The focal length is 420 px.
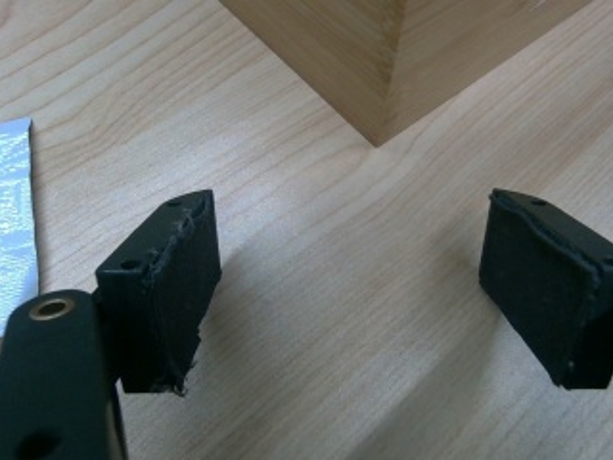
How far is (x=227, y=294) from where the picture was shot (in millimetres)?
103

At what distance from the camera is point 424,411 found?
9.0 cm

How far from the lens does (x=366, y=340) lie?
0.318 ft

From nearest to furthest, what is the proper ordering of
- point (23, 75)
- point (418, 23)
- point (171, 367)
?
point (171, 367) < point (418, 23) < point (23, 75)

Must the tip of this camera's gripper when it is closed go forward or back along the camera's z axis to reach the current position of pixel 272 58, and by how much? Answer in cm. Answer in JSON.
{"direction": "forward", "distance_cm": 2.5}

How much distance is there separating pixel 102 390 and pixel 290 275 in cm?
6.1

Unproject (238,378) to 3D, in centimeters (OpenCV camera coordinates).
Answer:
(-1.5, 3.3, 9.4)

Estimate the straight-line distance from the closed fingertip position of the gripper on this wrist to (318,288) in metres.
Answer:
0.02

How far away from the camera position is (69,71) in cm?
13.5

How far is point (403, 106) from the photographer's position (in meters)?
0.11

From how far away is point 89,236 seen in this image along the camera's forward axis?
0.11 metres

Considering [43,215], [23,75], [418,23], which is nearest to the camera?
[418,23]

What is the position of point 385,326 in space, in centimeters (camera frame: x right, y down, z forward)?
(1.9, 2.3, 9.8)

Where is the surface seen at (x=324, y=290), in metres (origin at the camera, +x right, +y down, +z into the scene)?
(0.005, 0.015, 0.102)

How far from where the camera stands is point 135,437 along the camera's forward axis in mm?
90

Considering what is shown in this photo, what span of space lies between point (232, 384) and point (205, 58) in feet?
0.33

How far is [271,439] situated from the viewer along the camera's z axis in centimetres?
8.8

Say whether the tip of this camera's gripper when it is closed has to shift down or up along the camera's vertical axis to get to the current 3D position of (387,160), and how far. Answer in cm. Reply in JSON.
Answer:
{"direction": "up", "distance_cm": 2.2}

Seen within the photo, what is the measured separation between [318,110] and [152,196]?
0.179ft

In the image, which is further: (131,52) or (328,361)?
(131,52)

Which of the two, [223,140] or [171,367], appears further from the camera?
[223,140]

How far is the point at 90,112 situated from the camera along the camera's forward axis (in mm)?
128

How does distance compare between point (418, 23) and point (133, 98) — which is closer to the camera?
point (418, 23)

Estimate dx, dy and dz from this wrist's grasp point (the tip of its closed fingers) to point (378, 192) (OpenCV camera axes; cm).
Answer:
(0.5, -1.2, 0.3)

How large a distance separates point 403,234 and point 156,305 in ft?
0.22

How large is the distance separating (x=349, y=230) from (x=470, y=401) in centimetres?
4.9
